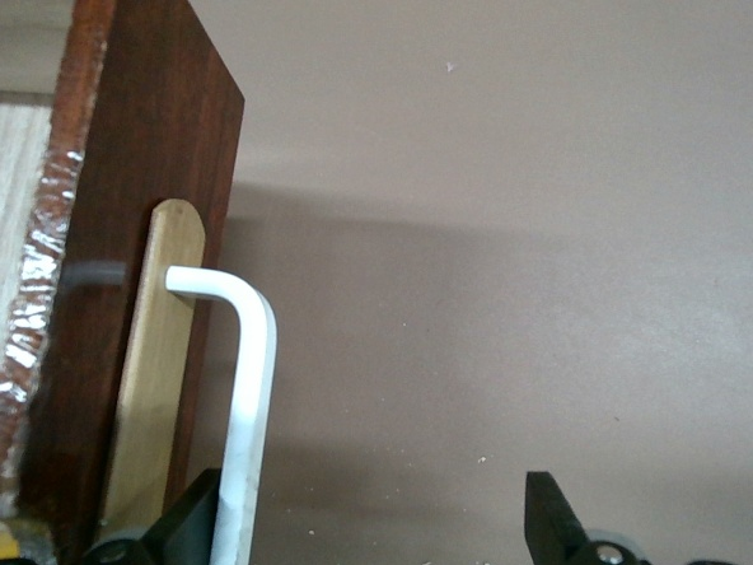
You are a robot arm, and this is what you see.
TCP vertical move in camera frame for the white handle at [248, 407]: up
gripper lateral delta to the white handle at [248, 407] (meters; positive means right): -0.04
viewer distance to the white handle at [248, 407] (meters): 0.14
